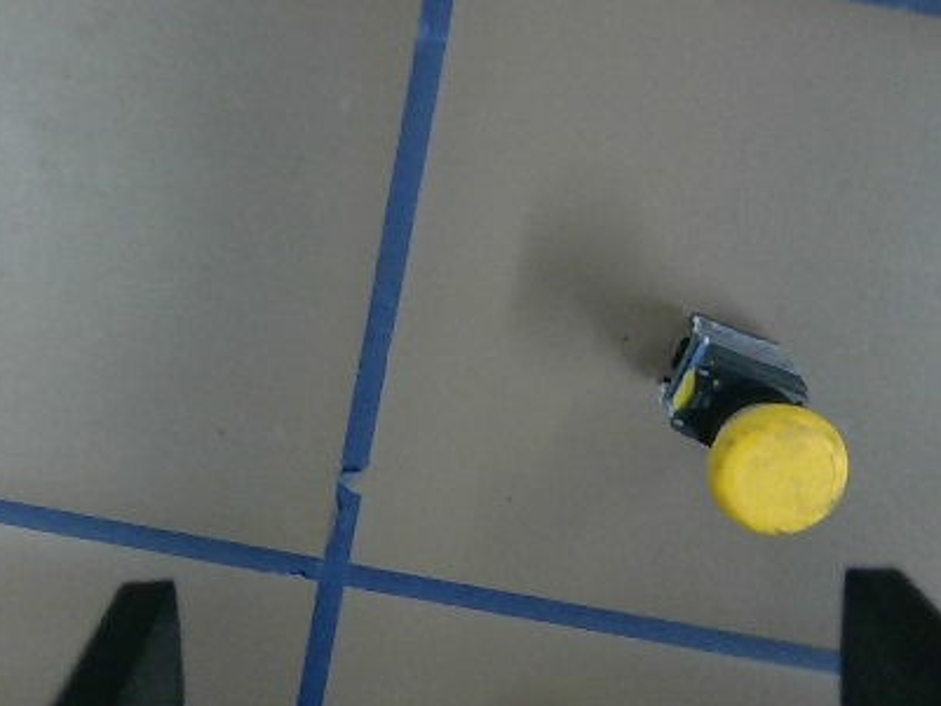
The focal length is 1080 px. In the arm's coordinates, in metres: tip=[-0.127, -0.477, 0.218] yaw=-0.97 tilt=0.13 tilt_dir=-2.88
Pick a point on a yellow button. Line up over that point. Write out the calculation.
Yellow button: at (763, 458)
Going straight down, the gripper lands at: (485, 239)
Gap right in the picture: about 0.082 m
Gap up in the picture: about -0.052 m
Picture right, in the arm's axes = (cos(yaw), sin(yaw)) = (cos(-0.97), sin(-0.97)) = (0.565, -0.825)
Picture up, in the arm's axes = (-sin(yaw), cos(yaw)) = (0.825, 0.565)
Move = gap right * picture right + gap up * picture up = 0.082 * (0.565, -0.825) + (-0.052) * (0.825, 0.565) = (0.003, -0.097) m
Goal = tip + move = (-0.127, -0.477) + (0.003, -0.097) = (-0.124, -0.574) m
Distance to move = sqrt(0.003^2 + (-0.097)^2) = 0.097 m
Lined up before moving (within 0.02 m)? 0.097 >= 0.02, so no
